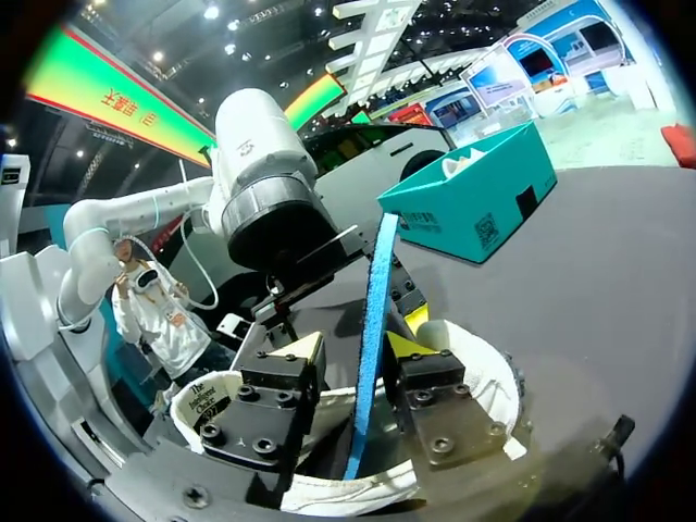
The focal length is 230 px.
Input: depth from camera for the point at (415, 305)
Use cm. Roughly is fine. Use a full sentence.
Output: The estimated depth of the point at (415, 305) from the camera is 16 centimeters.
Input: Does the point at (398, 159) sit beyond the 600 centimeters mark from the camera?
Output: no
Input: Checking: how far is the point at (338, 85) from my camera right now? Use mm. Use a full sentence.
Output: From the viewpoint of this photo, the point at (338, 85) is 5580 millimeters away.
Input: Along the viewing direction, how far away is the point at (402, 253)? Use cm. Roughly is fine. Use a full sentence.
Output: The range from the camera to the point at (402, 253) is 56 centimeters.
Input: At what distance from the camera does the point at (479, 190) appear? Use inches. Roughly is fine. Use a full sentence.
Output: The estimated depth of the point at (479, 190) from the camera is 12 inches.
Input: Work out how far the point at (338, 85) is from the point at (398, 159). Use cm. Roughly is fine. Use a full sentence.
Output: Measured in 3D, the distance from the point at (338, 85) to the point at (398, 159) is 497 centimeters.
